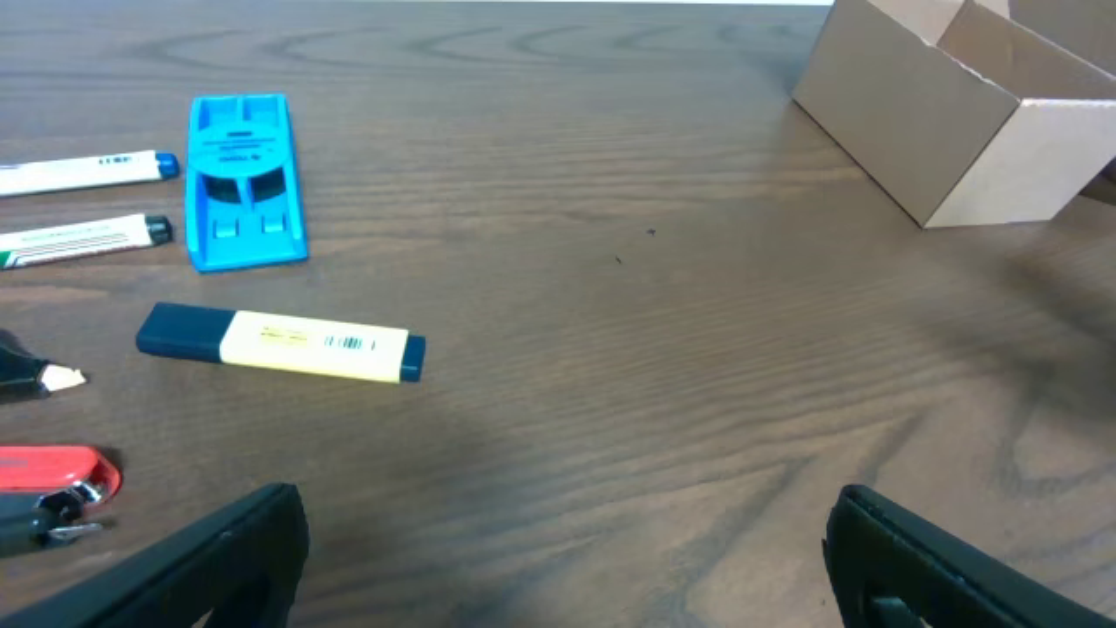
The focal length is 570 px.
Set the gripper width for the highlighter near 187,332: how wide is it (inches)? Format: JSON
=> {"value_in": 0.9}
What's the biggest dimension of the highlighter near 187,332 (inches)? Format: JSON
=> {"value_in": 4.5}
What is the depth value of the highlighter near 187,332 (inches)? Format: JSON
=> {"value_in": 9.2}
